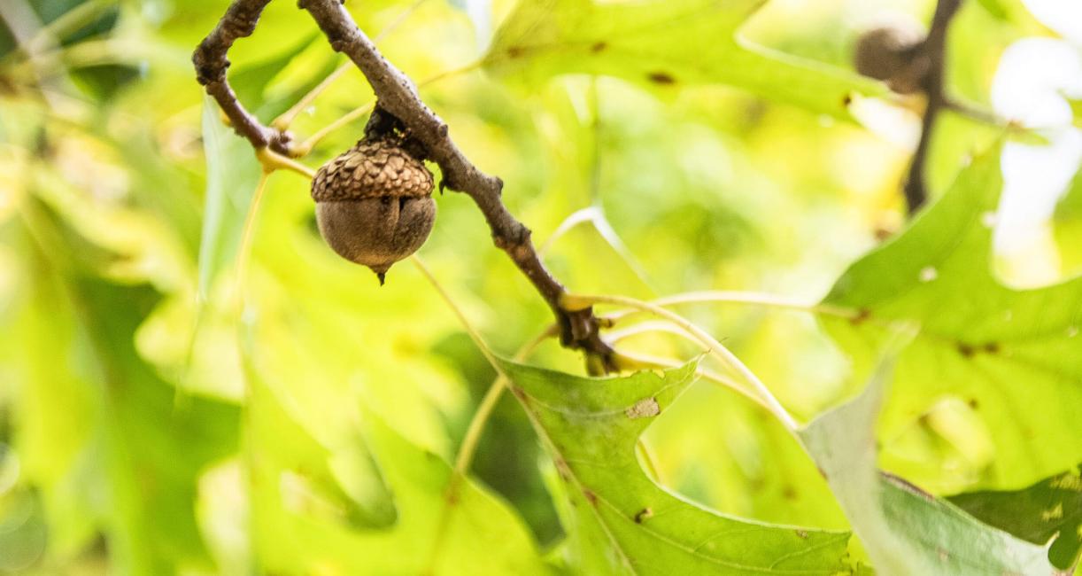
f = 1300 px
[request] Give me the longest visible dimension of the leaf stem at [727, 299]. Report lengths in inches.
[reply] ~1.7 inches
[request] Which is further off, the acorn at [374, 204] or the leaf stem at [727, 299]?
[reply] The leaf stem
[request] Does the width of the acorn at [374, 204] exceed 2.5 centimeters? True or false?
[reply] False
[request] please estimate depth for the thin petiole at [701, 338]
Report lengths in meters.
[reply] ~0.166 meters
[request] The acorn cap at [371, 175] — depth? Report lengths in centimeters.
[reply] ~14.7 centimeters
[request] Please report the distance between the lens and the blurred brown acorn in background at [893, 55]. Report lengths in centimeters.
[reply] ~25.1 centimeters
